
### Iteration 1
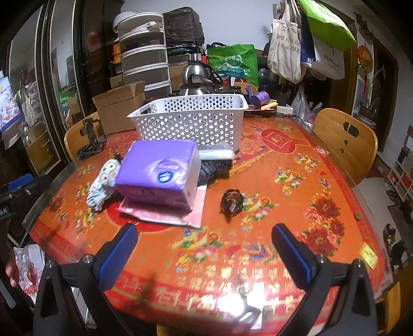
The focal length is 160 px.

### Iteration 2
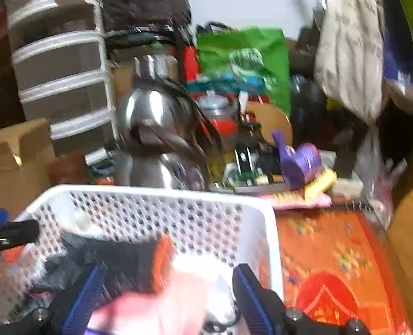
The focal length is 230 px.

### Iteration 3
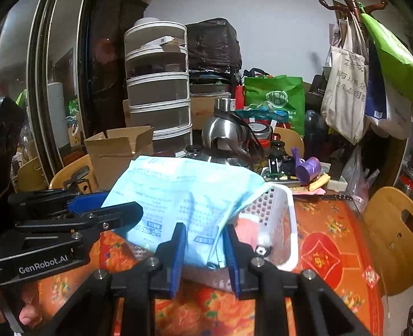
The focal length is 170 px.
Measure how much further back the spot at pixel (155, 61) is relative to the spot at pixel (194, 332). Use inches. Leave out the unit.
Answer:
13.8
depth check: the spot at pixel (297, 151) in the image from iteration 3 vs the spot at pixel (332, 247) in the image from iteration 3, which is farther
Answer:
spot at pixel (297, 151) in the image from iteration 3
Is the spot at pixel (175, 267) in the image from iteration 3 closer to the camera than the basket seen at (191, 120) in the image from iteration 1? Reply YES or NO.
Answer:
YES
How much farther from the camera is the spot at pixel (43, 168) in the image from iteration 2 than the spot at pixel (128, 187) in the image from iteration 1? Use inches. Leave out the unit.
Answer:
6.6
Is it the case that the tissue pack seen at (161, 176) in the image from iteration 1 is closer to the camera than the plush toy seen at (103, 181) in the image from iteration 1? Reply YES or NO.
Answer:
YES
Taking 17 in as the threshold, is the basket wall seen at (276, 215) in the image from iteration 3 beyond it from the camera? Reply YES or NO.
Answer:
NO
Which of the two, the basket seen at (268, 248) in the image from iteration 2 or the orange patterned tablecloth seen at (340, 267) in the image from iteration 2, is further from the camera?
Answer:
orange patterned tablecloth
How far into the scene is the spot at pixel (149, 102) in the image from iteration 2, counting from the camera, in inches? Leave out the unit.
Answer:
12.1
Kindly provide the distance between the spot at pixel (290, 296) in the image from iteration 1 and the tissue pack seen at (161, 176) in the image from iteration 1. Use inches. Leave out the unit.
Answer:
9.5
